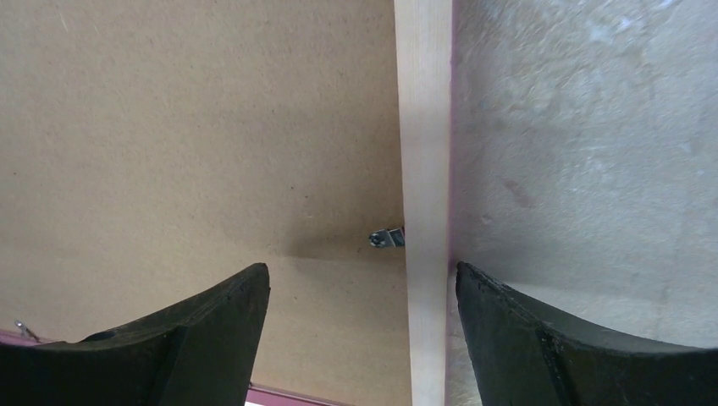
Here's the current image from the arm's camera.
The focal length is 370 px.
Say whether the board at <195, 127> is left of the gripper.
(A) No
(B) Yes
B

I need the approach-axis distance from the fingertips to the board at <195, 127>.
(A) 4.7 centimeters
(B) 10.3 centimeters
A

